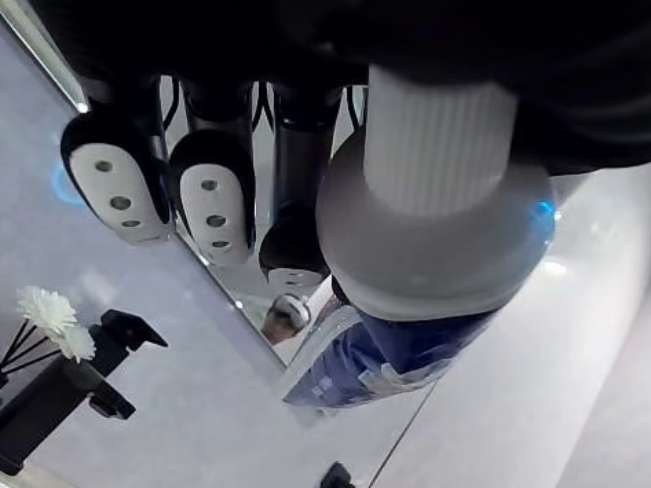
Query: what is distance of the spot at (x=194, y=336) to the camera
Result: 19.7 inches
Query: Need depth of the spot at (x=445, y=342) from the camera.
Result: 3.3 inches
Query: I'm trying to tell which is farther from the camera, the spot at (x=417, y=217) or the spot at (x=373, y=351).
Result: the spot at (x=373, y=351)
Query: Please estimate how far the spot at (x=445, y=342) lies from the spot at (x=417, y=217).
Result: 1.1 inches
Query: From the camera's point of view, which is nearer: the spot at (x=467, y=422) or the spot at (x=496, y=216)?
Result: the spot at (x=496, y=216)
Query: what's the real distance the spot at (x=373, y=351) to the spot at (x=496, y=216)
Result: 1.7 inches
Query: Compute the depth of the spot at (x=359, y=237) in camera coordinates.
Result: 3.0 inches
